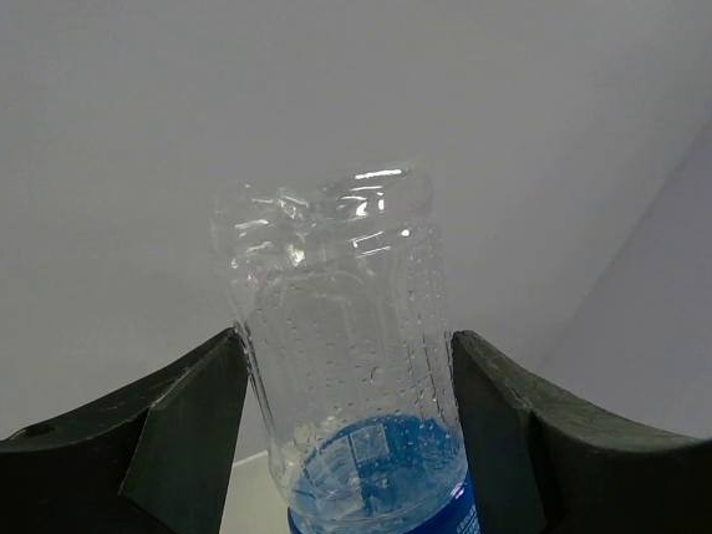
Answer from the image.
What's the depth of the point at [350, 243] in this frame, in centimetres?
around 19.2 cm
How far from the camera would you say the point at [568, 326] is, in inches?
around 23.9 in
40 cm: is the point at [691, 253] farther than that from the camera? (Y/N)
Y
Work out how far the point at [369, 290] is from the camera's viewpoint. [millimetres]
around 190 mm
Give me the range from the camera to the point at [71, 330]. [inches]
around 15.0 in
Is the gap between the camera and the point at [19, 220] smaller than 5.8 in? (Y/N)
N
